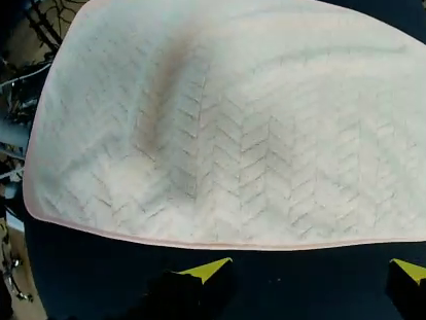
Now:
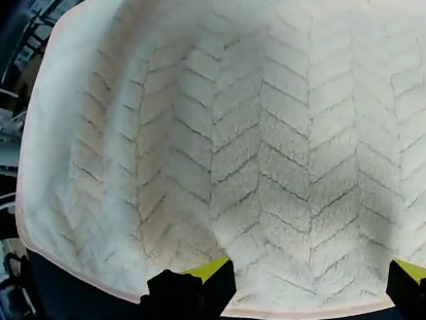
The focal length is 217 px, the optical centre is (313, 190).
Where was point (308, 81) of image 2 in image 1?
[294, 119]
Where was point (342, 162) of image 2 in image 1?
[307, 164]
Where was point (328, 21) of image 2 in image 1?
[309, 80]
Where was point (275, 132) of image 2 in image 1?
[275, 145]
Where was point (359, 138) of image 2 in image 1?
[317, 153]
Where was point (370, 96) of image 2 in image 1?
[326, 130]
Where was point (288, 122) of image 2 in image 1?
[282, 141]
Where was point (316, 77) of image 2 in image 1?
[298, 117]
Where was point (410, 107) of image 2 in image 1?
[347, 137]
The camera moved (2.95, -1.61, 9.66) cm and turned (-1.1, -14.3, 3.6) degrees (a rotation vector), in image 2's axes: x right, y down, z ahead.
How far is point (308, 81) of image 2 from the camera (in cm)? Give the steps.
In image 1: (294, 119)
Lens distortion: too large to triangulate
Depth by eye ≈ 10.3 cm
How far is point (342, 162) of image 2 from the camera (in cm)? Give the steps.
In image 1: (307, 164)
Lens distortion: small
With the camera's turn undone = (307, 164) rotated by (1.1, 14.3, -3.6) degrees = (360, 158)
Parallax in x = 360 - 342 = 18 px
Pixels from centre = 360 - 313 = 47 px
Depth = (focal length * move right - pixels from centre * move ahead) / parallax = (217 * 2.95 - 47 * 9.66) / 18 = (640.15 - 454.02) / 18 = 186.13 / 18 = 10.3 cm
